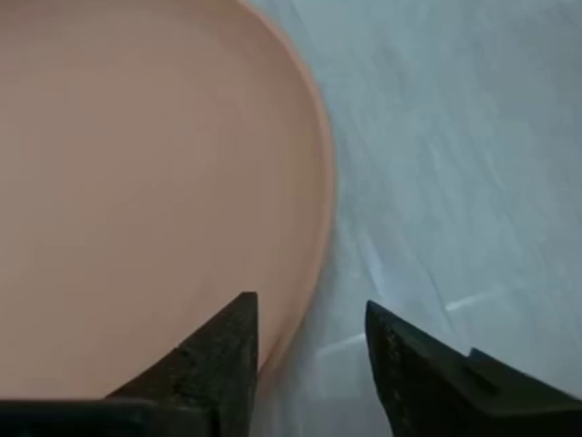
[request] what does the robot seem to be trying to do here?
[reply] maybe grabbing the round item's rim
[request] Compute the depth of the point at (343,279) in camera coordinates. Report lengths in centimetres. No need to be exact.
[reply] 13 centimetres
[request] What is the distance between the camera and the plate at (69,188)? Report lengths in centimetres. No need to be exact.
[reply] 16 centimetres
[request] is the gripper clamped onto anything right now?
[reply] doesn't look like it, the jaws are open
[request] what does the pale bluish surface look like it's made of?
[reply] it's hard to say for sure, but it looks like a smooth, slightly shiny sheet, maybe plastic.
